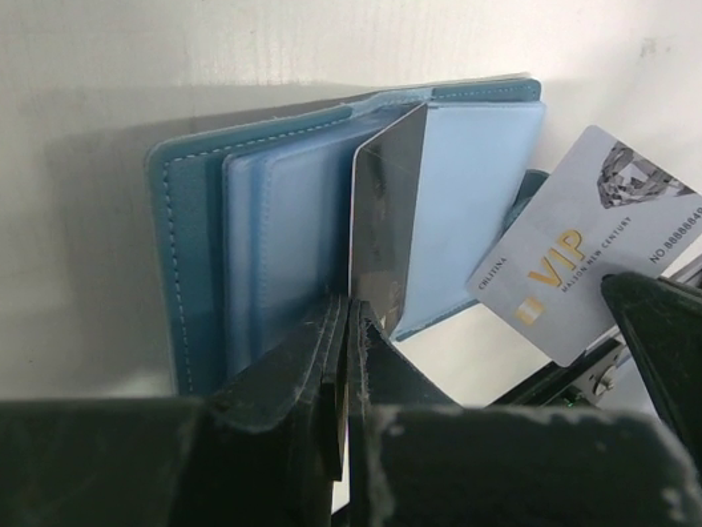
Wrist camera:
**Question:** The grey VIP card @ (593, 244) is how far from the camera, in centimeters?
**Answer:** Somewhere near 19.6 centimeters.

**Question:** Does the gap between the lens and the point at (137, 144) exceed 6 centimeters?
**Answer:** Yes

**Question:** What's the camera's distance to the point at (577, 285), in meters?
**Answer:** Close to 0.203 meters.

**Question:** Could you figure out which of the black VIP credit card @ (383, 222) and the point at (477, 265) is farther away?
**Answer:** The point at (477, 265) is the more distant one.

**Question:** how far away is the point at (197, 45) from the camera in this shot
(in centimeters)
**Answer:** The point at (197, 45) sits about 11.6 centimeters away.

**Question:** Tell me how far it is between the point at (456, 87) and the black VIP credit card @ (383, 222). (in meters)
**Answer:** Best guess: 0.055 meters.

